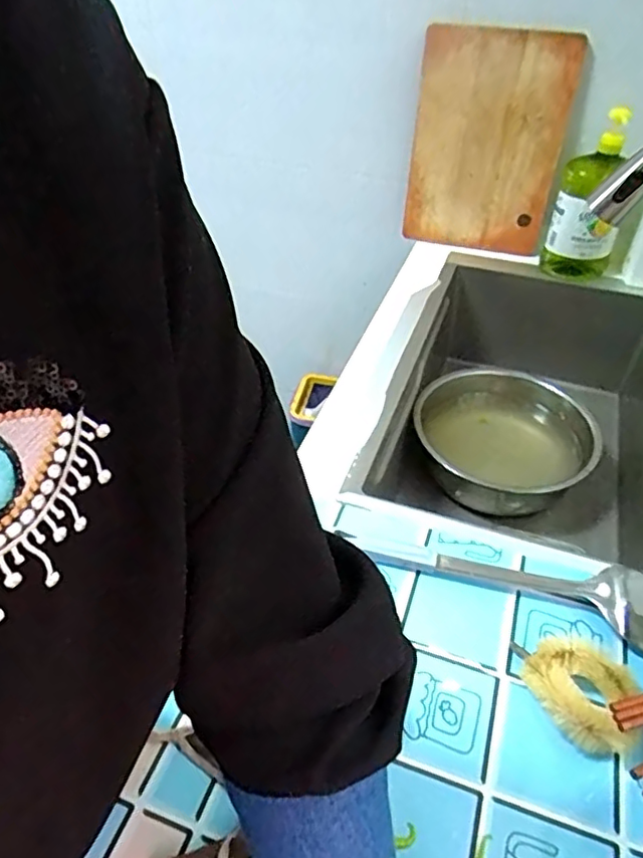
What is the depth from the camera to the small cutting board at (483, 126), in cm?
106.7
